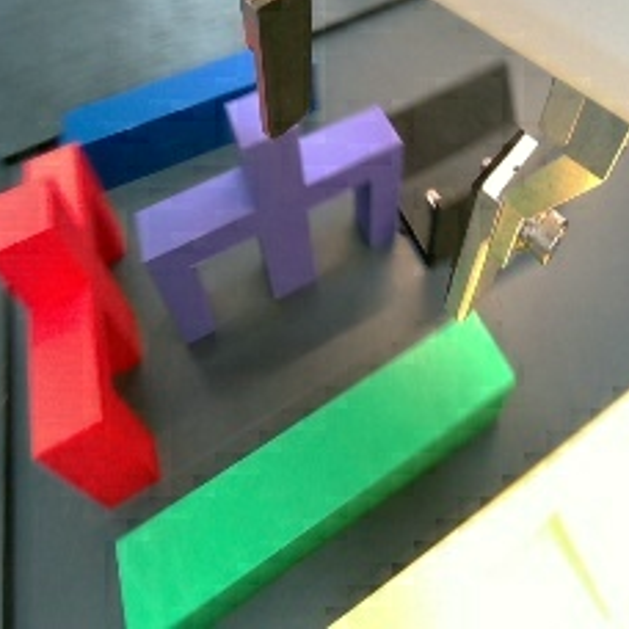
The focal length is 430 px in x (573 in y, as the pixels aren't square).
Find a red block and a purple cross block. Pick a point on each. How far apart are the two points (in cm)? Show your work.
Red block: at (56, 233), depth ≈ 20.1 cm
Purple cross block: at (271, 197), depth ≈ 23.9 cm
Difference in the image plane ≈ 9.7 cm
Depth difference = 23.9 - 20.1 = 3.8 cm
Total distance = √(difference in the image plane² + depth difference²) = √(9.7² + 3.8²) = 10.4 cm
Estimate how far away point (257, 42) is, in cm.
15.4
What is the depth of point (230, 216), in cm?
23.8
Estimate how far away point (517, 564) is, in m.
0.17
